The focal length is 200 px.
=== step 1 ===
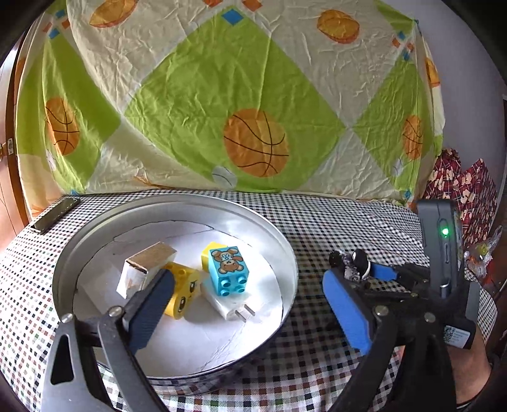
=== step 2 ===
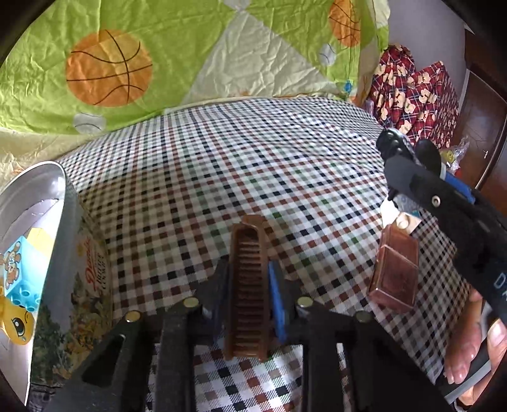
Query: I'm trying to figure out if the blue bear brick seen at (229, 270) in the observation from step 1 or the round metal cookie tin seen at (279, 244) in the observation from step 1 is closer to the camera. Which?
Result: The blue bear brick.
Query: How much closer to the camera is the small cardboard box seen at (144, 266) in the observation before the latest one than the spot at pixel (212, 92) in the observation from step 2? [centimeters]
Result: 17.7 centimeters.
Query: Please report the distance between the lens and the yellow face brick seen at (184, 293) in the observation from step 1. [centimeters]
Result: Around 17.6 centimeters.
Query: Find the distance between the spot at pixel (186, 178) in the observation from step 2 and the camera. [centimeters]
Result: Around 19.7 centimeters.
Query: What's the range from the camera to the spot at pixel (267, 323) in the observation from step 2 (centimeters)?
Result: Around 9.7 centimeters.
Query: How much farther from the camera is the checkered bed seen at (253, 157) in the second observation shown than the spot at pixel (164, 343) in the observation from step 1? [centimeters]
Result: 7.5 centimeters.
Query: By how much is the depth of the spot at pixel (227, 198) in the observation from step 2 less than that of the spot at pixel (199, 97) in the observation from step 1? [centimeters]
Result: 16.1 centimeters.
